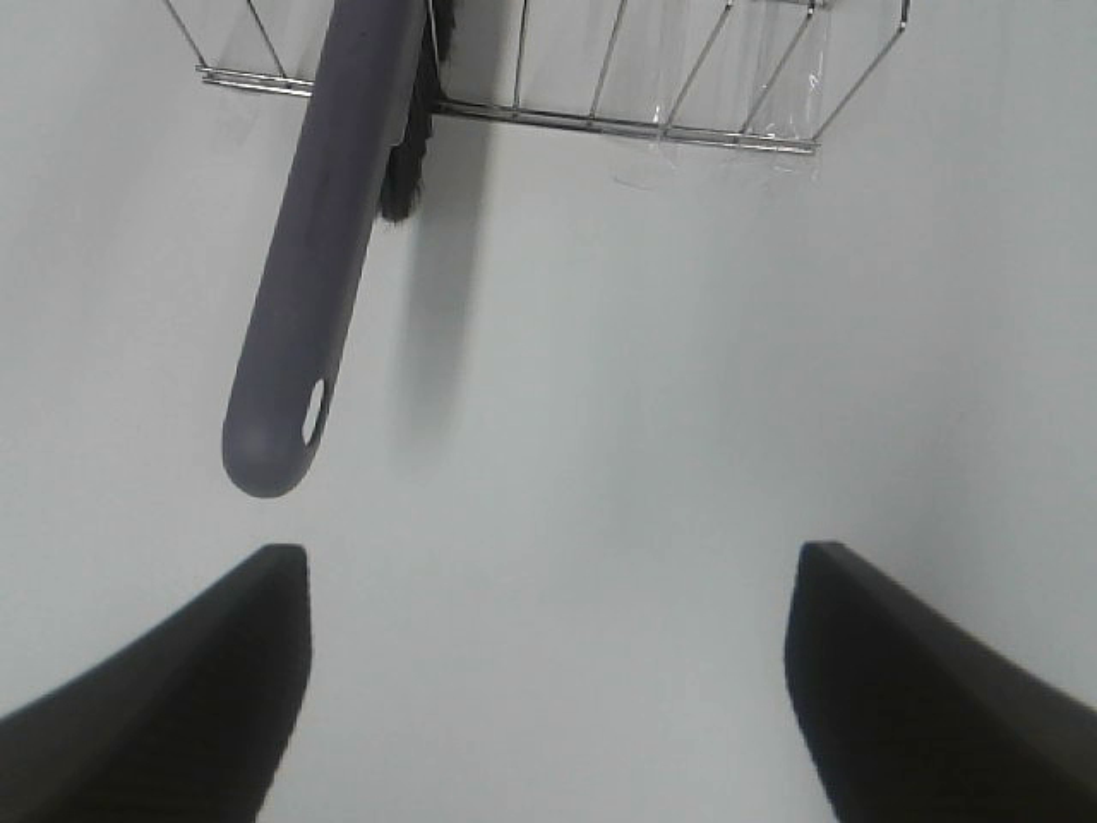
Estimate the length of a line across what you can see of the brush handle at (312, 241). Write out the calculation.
Real size ≈ 3.0 cm
Opposite edges: (273, 231), (366, 255)
Apparent size = √((366 − 273)² + (255 − 231)²) = 96 px
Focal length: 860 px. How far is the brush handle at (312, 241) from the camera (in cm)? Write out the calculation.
Depth = focal length × real size ÷ apparent size = 860 × 3.0 ÷ 96 = 26.9 cm
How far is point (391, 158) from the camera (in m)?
0.361
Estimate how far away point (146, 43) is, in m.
0.413
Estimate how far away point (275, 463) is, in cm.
26.5
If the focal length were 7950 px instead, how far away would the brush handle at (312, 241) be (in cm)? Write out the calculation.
Depth = focal length × real size ÷ apparent size = 7950 × 3.0 ÷ 96 = 248.4 cm
